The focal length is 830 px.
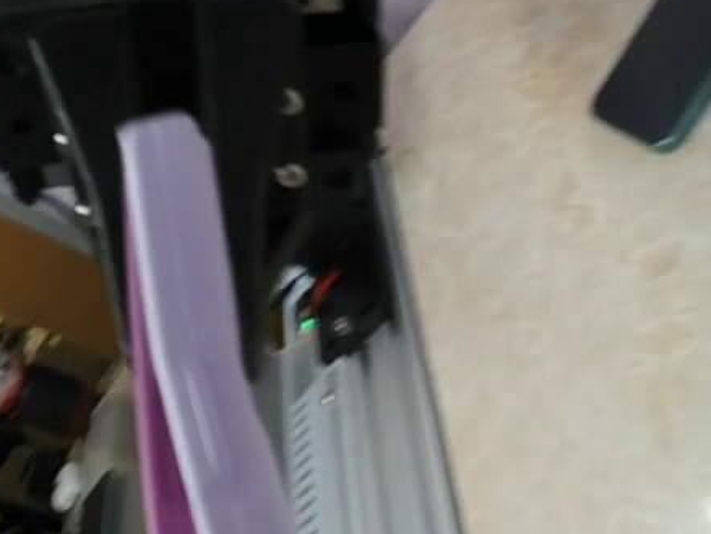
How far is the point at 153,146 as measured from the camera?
0.427 feet

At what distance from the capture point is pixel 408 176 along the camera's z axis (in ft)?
1.843

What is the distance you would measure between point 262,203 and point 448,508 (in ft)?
0.872

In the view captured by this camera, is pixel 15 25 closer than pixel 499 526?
Yes

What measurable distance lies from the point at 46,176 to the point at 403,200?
1.191 ft

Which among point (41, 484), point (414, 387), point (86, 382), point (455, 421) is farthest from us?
point (41, 484)

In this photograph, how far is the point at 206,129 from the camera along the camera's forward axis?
0.159 metres

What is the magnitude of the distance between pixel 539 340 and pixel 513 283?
0.043m

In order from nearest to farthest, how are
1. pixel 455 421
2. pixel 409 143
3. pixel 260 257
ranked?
pixel 260 257 < pixel 455 421 < pixel 409 143

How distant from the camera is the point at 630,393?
32.1 centimetres

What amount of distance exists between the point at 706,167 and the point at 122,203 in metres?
0.268

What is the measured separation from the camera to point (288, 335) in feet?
1.988

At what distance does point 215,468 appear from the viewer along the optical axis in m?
0.109

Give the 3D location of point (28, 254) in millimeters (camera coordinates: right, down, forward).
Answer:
(-657, -27, 1601)

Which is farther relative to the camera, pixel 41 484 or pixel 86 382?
pixel 41 484

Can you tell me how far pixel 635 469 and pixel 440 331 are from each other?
16.6cm

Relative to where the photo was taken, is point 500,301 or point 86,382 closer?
point 500,301

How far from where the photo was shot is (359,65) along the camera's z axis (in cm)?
19.7

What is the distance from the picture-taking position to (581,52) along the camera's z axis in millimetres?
448

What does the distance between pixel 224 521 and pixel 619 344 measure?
0.863ft

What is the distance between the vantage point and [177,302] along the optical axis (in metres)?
0.118

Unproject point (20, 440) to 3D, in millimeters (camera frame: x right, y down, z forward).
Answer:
(-1360, 702, 3186)

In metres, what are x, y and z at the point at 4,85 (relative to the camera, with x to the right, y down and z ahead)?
(-0.082, -0.042, 0.182)
